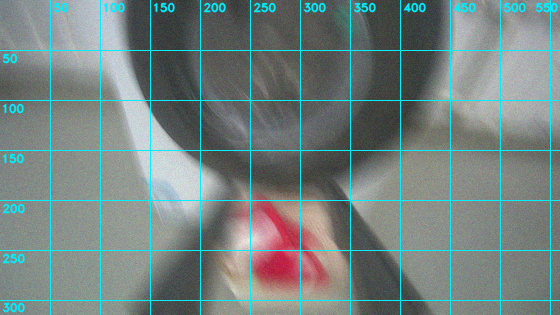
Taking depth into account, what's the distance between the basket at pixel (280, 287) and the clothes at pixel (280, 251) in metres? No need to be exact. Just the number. 0.13
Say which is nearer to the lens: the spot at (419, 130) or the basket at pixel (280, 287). basket at pixel (280, 287)
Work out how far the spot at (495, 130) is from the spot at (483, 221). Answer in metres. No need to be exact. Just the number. 1.07
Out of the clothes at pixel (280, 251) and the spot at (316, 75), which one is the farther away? clothes at pixel (280, 251)
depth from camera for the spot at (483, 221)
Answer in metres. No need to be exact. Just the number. 0.84
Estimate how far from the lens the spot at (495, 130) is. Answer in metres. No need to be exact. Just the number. 1.47
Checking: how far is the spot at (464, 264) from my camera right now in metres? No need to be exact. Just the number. 0.67
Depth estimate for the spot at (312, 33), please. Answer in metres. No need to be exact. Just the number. 0.38
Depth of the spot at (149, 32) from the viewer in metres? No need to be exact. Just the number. 0.34
